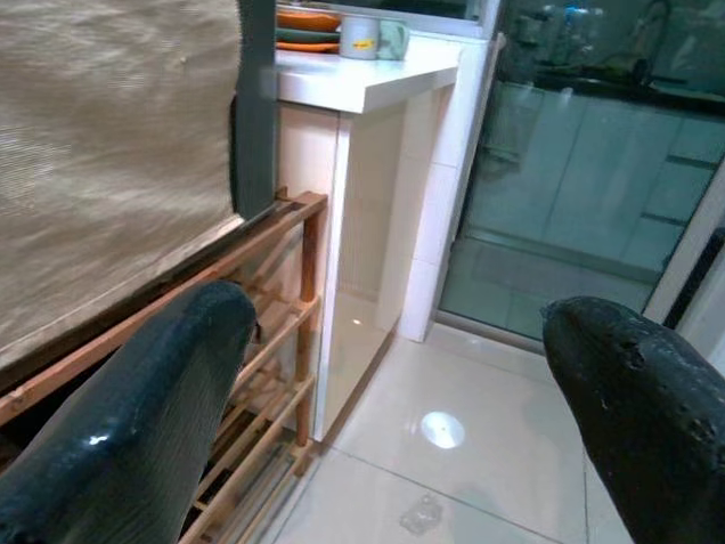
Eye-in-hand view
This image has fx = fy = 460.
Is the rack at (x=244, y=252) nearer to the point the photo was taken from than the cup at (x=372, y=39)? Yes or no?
yes

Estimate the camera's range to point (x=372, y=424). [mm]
around 1072mm

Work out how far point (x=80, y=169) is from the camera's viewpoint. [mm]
around 322mm

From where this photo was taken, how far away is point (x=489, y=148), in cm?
around 118.3cm

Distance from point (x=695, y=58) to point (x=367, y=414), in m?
around 1.064m

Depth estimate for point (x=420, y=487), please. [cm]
around 95.7cm

